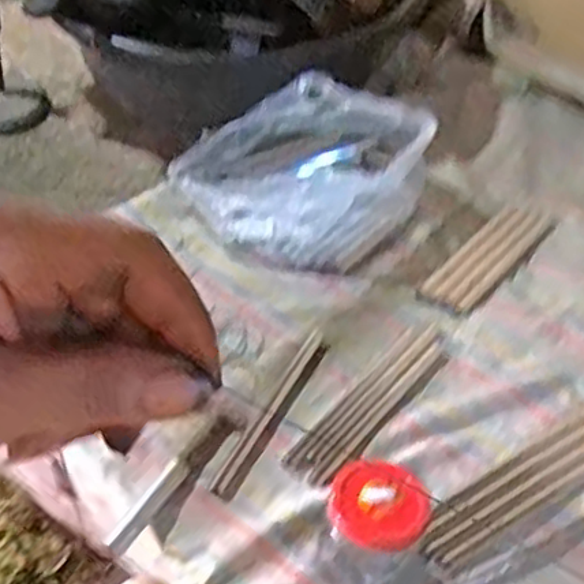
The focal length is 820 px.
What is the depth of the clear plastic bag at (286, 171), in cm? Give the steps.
Opposite edges: (225, 246), (398, 99)
True size across the line of sight: about 22.5 cm
Size in the image = sqrt((398 - 225)^2 + (246 - 99)^2) = 227 px
Distance = focal length * true size / size in the image = 820 * 22.5 / 227 = 81.3 cm
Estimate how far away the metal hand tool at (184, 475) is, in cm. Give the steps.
Opposite edges: (234, 413), (120, 555)
True size across the line of sight: about 14.4 cm
Size in the image = sqrt((234 - 120)^2 + (555 - 413)^2) = 182 px
Distance = focal length * true size / size in the image = 820 * 14.4 / 182 = 64.9 cm
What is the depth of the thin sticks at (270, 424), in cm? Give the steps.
Opposite edges: (322, 333), (216, 496)
True size across the line of sight: about 16.5 cm
Size in the image = sqrt((322 - 216)^2 + (496 - 333)^2) = 194 px
Distance = focal length * true size / size in the image = 820 * 16.5 / 194 = 69.7 cm
